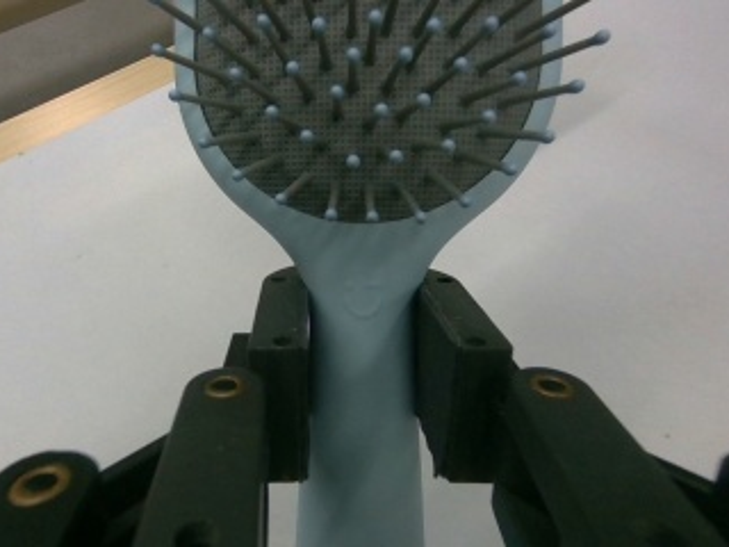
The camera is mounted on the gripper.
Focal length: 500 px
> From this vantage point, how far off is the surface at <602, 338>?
0.210 meters
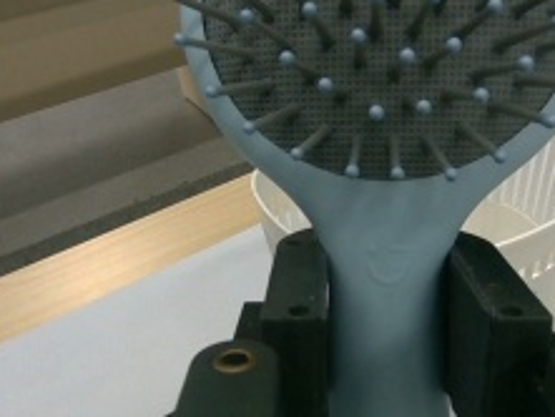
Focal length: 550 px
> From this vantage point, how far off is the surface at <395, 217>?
0.085 meters
